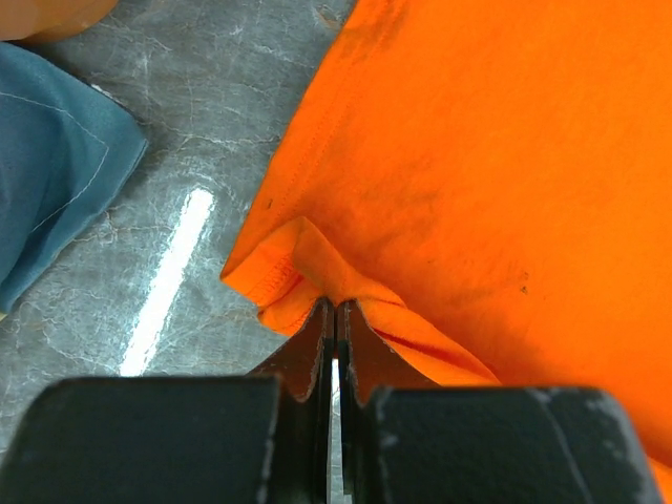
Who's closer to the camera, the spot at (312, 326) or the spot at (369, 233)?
The spot at (312, 326).
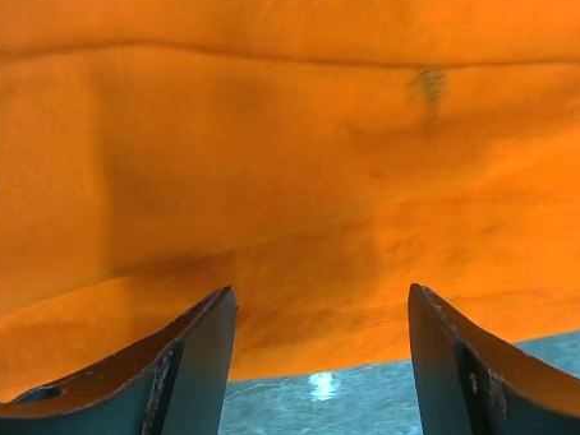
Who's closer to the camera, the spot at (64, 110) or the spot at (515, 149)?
The spot at (64, 110).
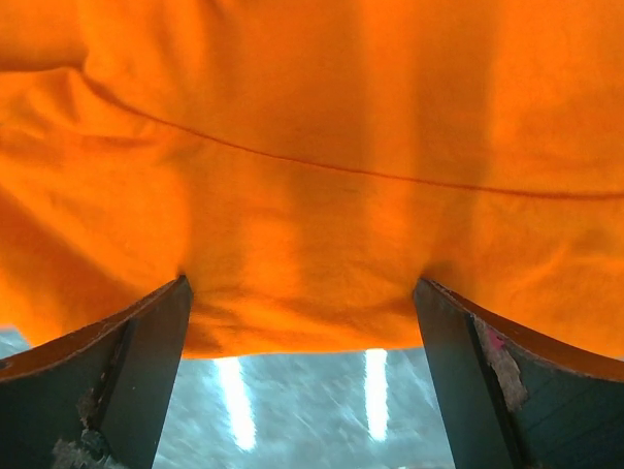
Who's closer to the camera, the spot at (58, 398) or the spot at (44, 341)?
The spot at (58, 398).
